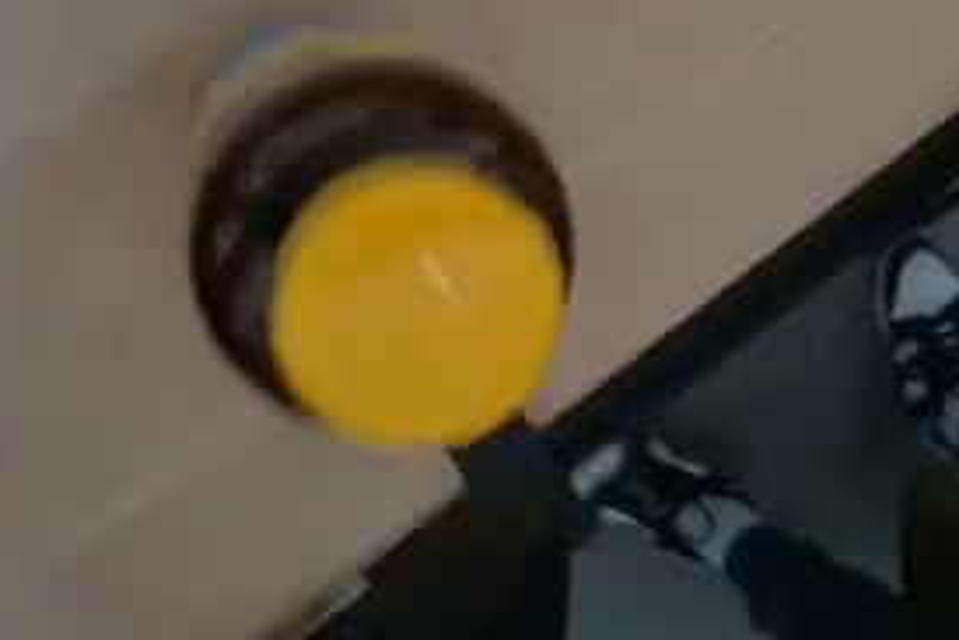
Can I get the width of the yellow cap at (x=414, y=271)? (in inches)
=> 1.8
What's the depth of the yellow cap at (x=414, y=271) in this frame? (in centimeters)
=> 18.1
